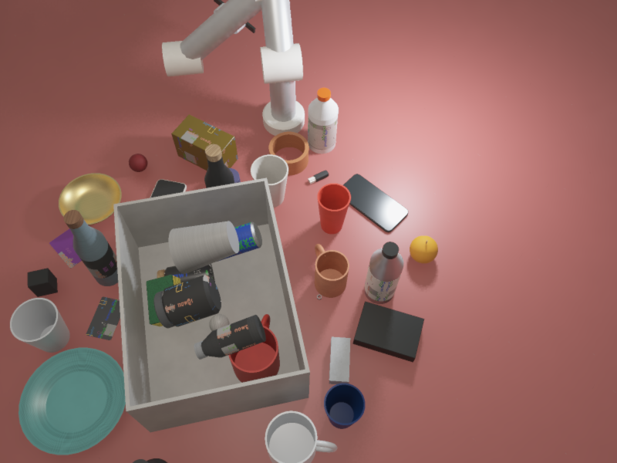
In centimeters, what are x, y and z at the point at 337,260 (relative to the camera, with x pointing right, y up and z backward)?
(6.0, -6.0, -119.3)

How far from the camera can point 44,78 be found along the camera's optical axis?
1.507m

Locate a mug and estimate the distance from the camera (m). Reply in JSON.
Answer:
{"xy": [294, 439], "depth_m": 1.060}

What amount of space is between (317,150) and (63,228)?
60.4 cm

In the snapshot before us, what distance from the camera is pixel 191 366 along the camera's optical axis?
1.126 meters

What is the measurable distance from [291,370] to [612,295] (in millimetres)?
692

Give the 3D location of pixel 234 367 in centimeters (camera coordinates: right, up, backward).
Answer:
(-13.6, -24.8, -105.3)

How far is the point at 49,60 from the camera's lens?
153.9 centimetres

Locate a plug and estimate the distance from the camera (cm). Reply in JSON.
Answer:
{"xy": [318, 177], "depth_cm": 134.1}

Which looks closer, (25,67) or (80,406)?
(80,406)

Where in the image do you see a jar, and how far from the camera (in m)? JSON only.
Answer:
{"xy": [187, 302], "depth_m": 0.998}

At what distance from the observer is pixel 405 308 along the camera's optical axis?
1.195 m

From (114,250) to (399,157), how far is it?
69.2 centimetres

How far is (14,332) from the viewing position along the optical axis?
3.473 feet

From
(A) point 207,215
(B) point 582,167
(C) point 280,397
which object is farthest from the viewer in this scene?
(B) point 582,167

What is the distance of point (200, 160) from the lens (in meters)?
1.341

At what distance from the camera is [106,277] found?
117.9 centimetres

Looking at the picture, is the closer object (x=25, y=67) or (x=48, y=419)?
(x=48, y=419)

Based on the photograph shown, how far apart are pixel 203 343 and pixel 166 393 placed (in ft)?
0.539

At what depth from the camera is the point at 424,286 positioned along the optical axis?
4.003 ft

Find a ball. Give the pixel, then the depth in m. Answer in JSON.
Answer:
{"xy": [137, 163], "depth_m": 1.327}
